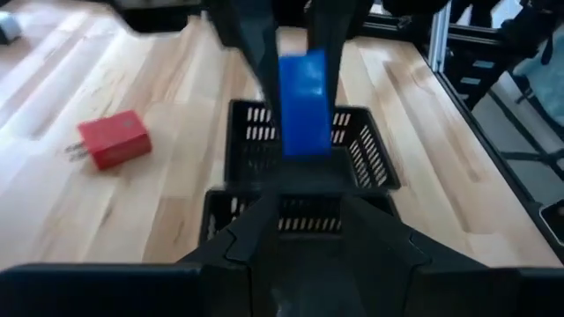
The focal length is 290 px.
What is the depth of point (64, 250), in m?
0.234
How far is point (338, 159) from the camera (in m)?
0.346
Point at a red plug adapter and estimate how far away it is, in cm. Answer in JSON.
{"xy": [116, 141], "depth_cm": 28.1}
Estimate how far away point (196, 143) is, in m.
0.333
